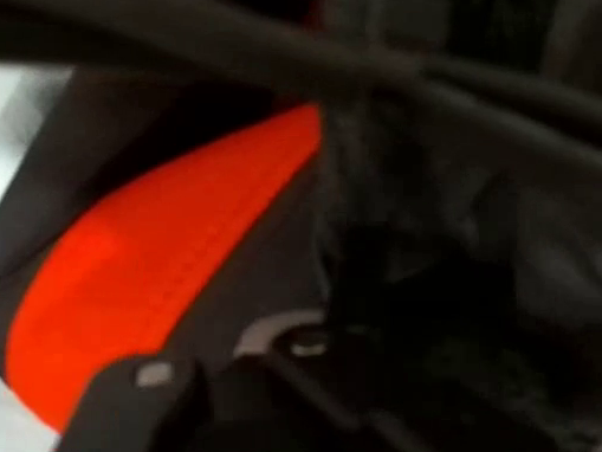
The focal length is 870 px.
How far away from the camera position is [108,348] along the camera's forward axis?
155 mm

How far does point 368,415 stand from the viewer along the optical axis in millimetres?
95

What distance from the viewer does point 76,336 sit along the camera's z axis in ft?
0.525

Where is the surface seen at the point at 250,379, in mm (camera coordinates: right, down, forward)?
(-6, 20, 119)

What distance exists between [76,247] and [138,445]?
2.80 inches

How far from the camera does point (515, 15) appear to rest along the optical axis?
0.522ft

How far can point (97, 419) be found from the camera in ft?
0.350

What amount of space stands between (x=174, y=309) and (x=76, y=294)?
0.021 metres

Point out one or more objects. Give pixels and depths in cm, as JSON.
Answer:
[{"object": "red panel", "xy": [140, 257], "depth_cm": 15.8}]

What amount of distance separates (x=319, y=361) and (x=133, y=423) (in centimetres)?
2.3

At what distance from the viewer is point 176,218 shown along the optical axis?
6.25 inches

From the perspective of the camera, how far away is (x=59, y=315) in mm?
163

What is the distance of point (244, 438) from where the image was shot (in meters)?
0.117

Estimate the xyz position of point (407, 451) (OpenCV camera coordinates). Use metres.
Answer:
(0.011, 0.023, 0.089)
